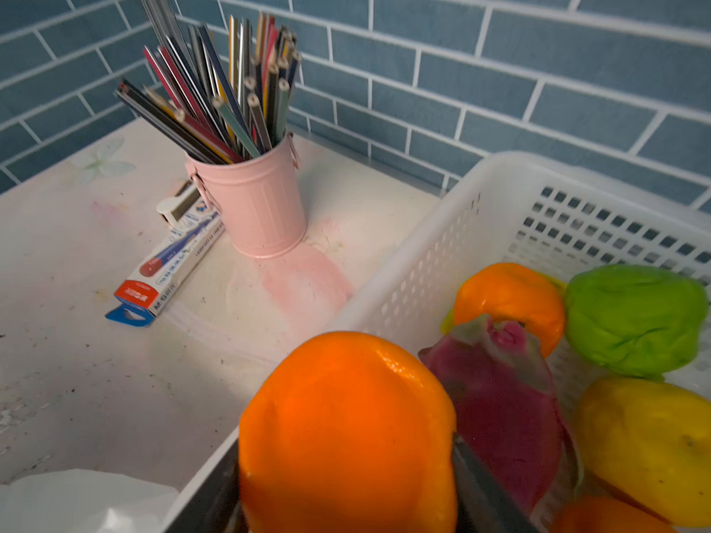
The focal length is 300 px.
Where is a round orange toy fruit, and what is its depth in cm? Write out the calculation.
Position in the image: (346, 428)
Edge pixels: (239, 432), (453, 432)
Size in the image = 453 - 239 = 214 px
Real size ~ 6.0 cm
Depth = focal length * real size / size in the image = 300 * 6.0 / 214 = 8.4 cm
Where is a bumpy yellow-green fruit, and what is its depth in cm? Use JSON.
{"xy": [663, 445], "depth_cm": 17.0}
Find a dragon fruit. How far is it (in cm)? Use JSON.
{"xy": [485, 361], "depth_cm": 16.7}
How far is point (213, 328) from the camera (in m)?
0.296
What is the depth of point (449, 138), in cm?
35.6
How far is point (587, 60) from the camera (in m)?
0.242
